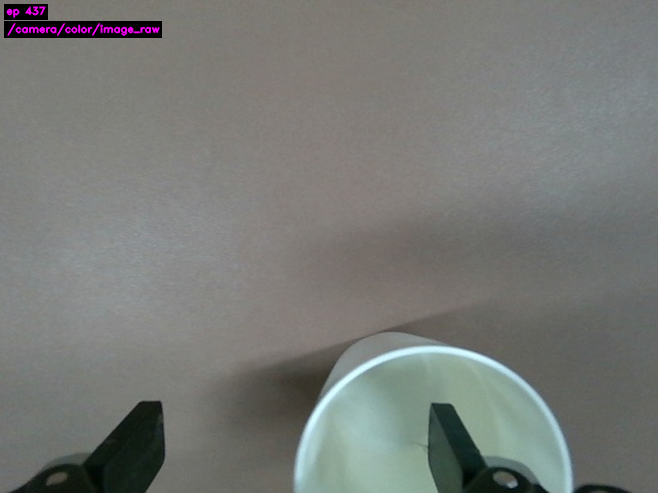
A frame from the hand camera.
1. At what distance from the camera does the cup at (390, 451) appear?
The depth is 198 mm.
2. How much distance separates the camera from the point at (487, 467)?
109 mm.
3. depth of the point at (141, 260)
Close to 204 mm.
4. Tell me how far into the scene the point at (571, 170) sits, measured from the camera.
That's 207 mm.
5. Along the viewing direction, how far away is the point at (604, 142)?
I'd estimate 207 mm.
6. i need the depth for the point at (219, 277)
Estimated at 205 mm.
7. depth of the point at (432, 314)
Close to 205 mm.
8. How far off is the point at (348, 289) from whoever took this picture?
205 mm.
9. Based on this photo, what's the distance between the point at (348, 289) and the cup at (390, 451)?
Around 74 mm.
